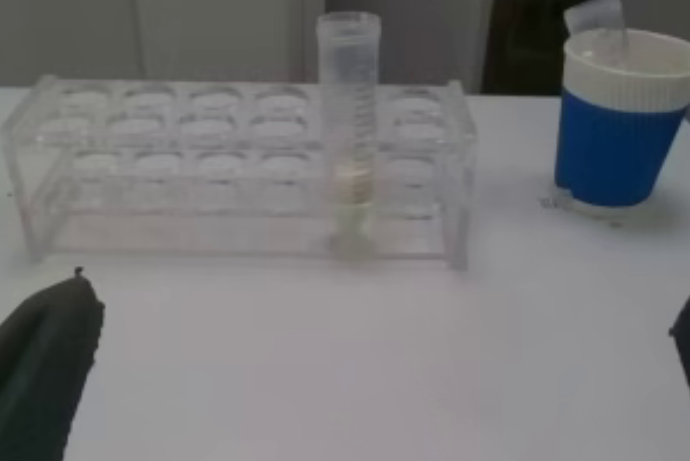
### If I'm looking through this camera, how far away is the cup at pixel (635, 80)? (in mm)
396

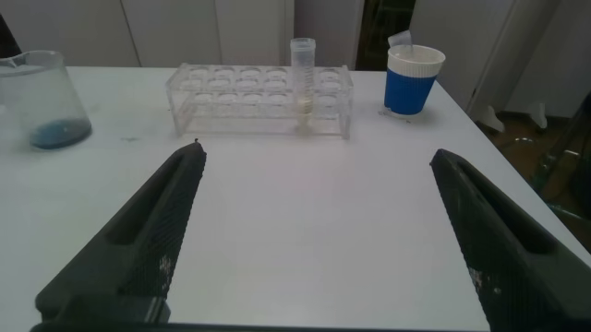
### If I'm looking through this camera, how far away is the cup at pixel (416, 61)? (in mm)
433

